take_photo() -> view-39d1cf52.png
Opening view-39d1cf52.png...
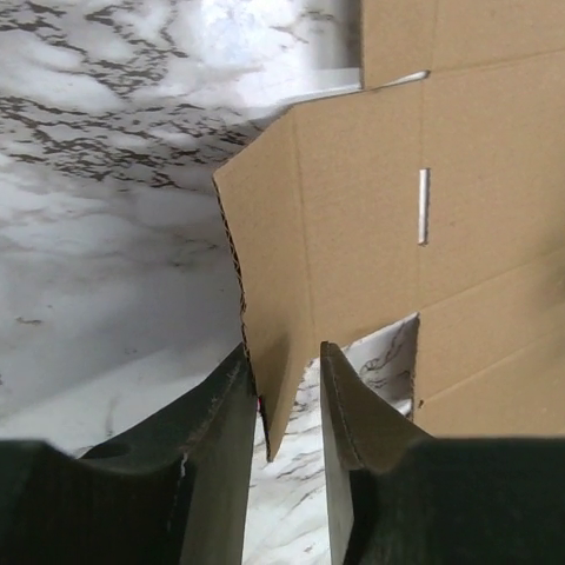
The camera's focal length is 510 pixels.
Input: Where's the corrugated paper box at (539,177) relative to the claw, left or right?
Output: Right, that's it.
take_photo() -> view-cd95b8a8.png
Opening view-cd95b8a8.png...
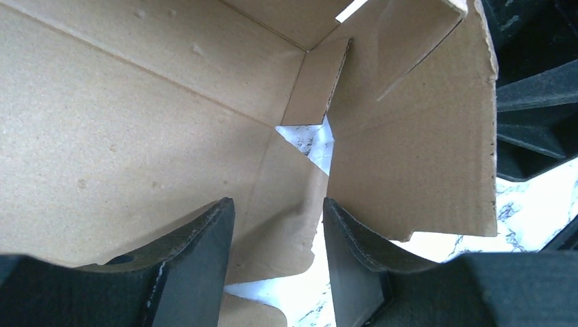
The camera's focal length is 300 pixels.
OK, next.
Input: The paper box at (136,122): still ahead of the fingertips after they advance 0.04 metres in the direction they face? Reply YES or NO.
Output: NO
